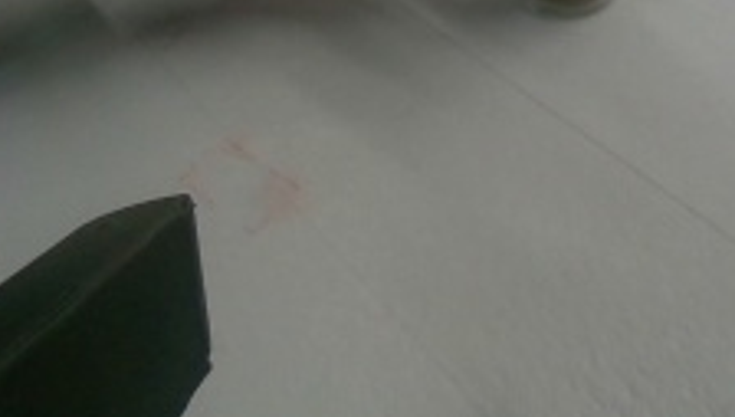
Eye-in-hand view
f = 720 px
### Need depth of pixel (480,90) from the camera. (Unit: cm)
27.0 cm

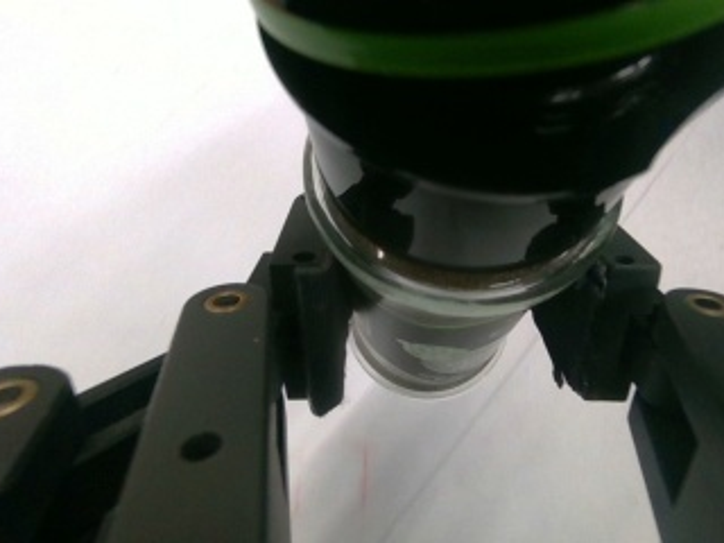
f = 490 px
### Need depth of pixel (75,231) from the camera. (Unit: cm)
20.9 cm

